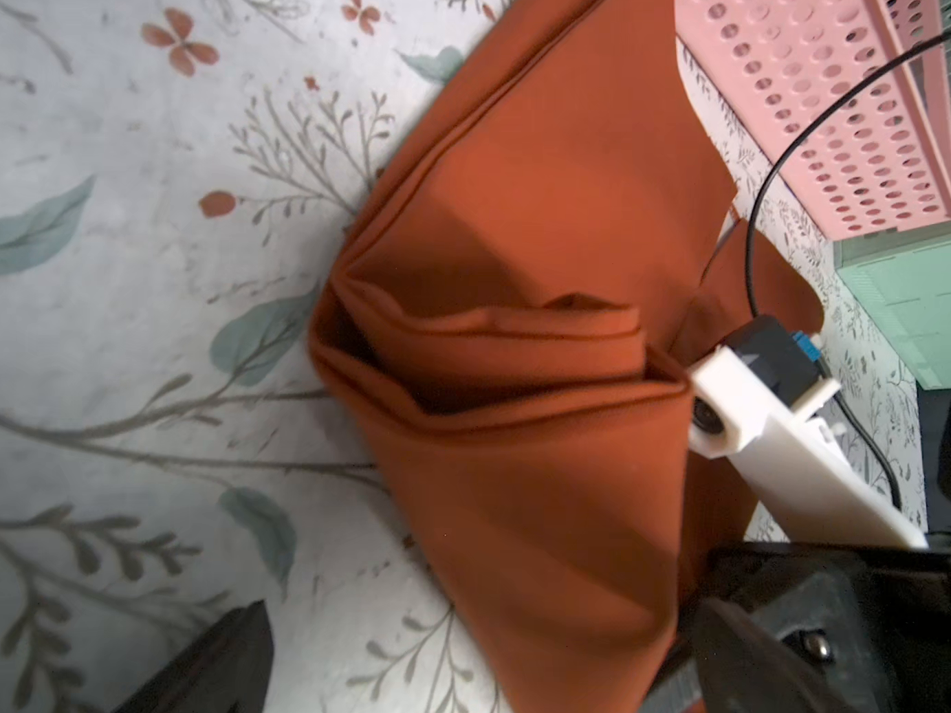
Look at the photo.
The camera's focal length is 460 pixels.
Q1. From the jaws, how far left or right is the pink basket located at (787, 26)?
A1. Looks like 0.168 meters to the right.

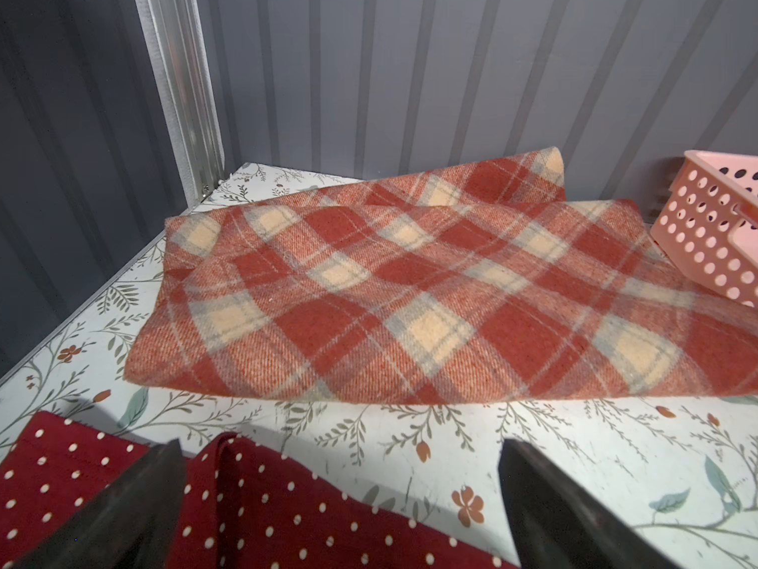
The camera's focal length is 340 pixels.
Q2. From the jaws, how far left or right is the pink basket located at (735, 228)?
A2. Looks like 0.318 meters to the right.

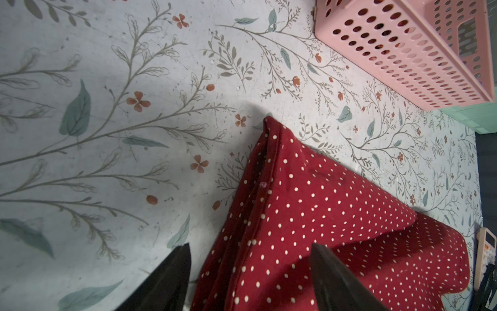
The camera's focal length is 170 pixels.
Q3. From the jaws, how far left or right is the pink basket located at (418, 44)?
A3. Looks like 0.203 meters to the right.

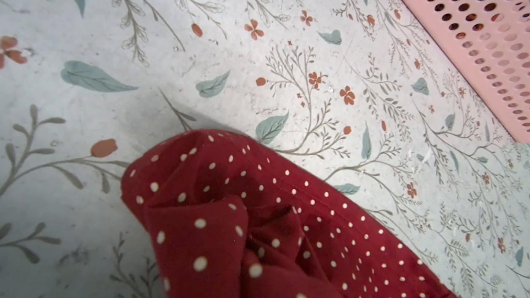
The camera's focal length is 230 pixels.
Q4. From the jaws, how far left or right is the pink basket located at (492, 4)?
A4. Looks like 0.243 meters to the right.

